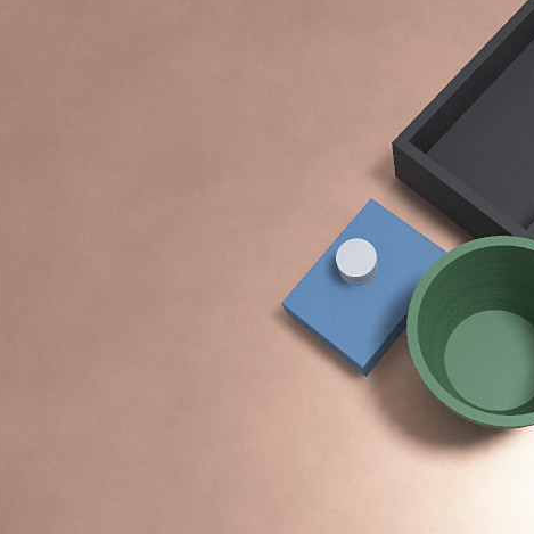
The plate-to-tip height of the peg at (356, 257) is 1.5 centimeters.
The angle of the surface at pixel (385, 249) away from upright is 90 degrees.
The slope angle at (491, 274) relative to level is 78 degrees.
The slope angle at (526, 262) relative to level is 83 degrees.
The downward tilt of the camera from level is 68 degrees.
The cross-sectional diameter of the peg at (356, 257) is 2.0 centimeters.
